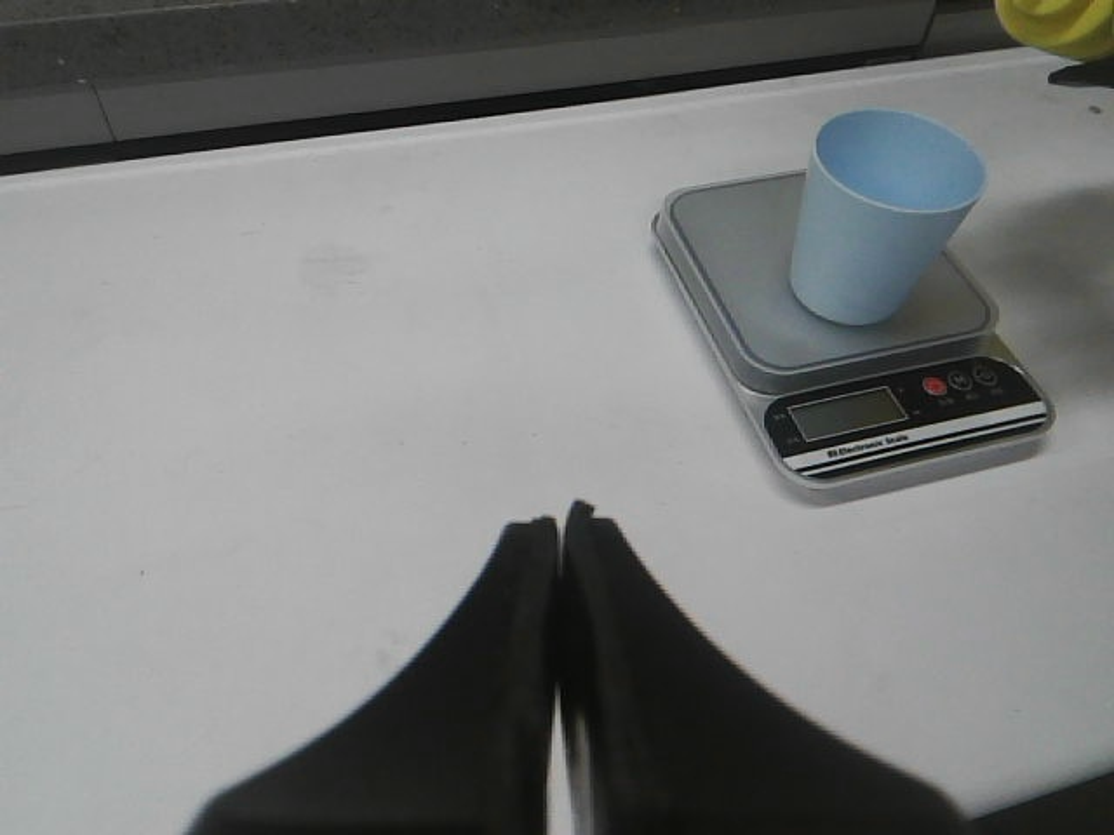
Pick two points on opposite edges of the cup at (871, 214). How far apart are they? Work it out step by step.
Real span ≈ 7.0 cm
Edge pixels: (808, 170), (934, 258)
Apparent span = sqrt((934 - 808)^2 + (258 - 170)^2) = 154 px
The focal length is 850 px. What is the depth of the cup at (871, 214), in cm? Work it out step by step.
Distance = focal length * real span / apparent span = 850 * 7.0 / 154 = 38.6 cm
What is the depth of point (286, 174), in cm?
55.4
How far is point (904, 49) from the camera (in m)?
0.68
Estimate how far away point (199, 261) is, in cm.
49.9
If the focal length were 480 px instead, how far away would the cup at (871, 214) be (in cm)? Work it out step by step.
Distance = focal length * real span / apparent span = 480 * 7.0 / 154 = 21.8 cm
